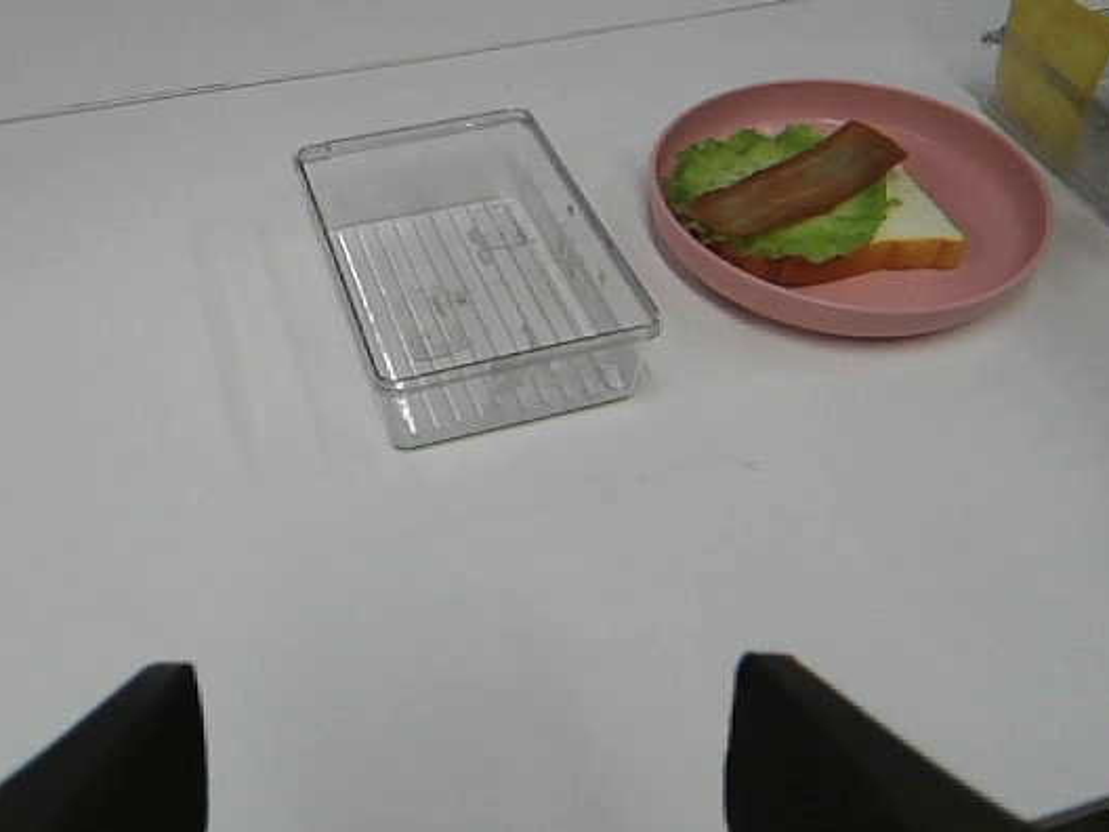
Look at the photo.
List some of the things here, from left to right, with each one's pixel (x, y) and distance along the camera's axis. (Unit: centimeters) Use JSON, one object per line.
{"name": "clear plastic container", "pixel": [477, 280], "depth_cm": 55.7}
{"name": "green lettuce leaf", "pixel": [702, 167], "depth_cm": 57.6}
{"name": "bacon strip", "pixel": [855, 156], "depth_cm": 55.7}
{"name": "bread slice", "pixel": [914, 232], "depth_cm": 54.2}
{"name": "pink plate", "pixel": [990, 188], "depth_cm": 57.9}

